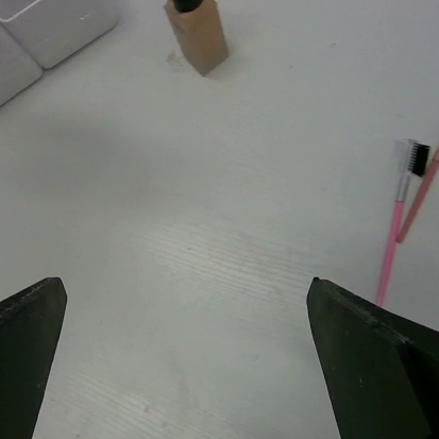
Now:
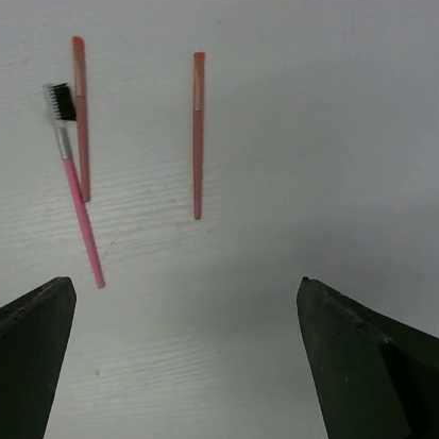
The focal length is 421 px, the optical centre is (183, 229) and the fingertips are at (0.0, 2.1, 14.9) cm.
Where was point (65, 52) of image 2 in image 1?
out of view
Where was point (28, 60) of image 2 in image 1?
[403, 115]
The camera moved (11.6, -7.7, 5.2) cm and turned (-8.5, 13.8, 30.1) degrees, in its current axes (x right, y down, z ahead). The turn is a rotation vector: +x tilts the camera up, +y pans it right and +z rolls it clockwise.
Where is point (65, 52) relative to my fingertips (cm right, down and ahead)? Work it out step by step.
Match in image 1: out of view, so can't triangulate
Depth ≈ 26.8 cm
Right of the camera ≈ -7.6 cm
Down from the camera ≈ -11.4 cm
Offset = (right, down, depth) - fingertips = (-7.6, -11.4, 26.8) - (0.0, 2.1, 14.9) = (-7.6, -13.5, 11.9) cm
Between the fingers? no
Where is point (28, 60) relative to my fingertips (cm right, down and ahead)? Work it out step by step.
Match in image 1: (403, 115)
Lens distortion: small
Without the rotation = (403, 115) rotated by (8.5, -13.8, -30.1) degrees = (201, -13)
Disparity in x = 201 - 28 = 173 px
Pixels from centre = 201 - 183 = 18 px
Depth = (focal length * move right - pixels from centre * move ahead) / disparity = (421 * 11.6 - 18 * 5.2) / 173 = (4883.6 - 93.6) / 173 = 4790 / 173 = 27.7 cm
Right of the camera ≈ -10.3 cm
Down from the camera ≈ -11.3 cm
Offset = (right, down, depth) - fingertips = (-10.3, -11.3, 27.7) - (0.0, 2.1, 14.9) = (-10.3, -13.4, 12.8) cm
Between the fingers? no
